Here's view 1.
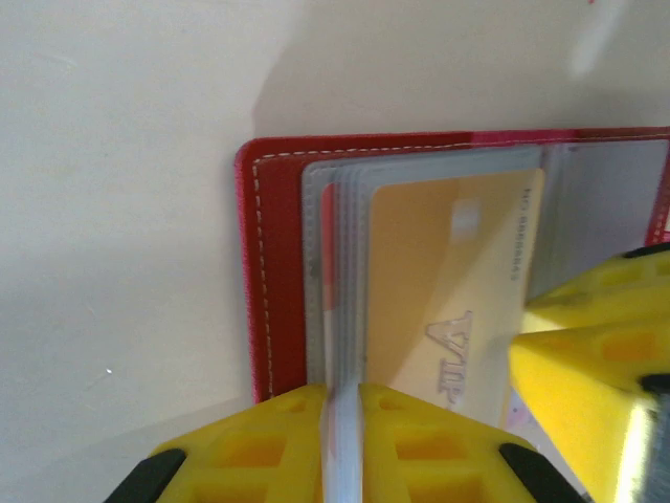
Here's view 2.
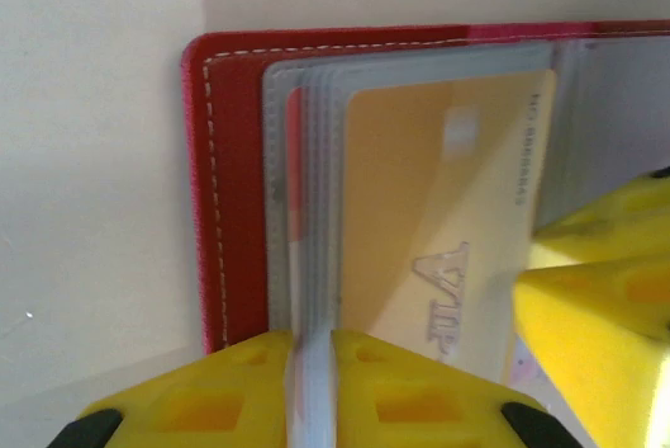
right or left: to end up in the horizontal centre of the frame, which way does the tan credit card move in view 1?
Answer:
left
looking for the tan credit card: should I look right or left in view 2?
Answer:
right
